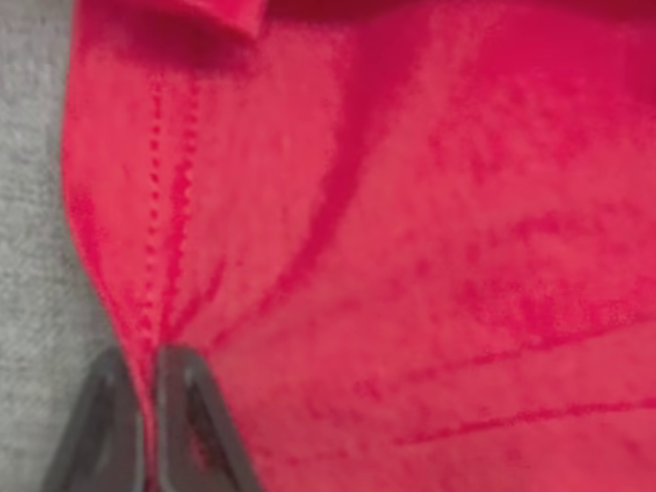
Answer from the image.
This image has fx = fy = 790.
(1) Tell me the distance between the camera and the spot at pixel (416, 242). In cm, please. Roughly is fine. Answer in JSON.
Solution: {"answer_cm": 11}
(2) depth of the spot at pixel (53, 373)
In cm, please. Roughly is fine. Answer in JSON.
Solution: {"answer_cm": 8}
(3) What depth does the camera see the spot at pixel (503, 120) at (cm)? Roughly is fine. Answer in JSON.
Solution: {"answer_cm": 12}
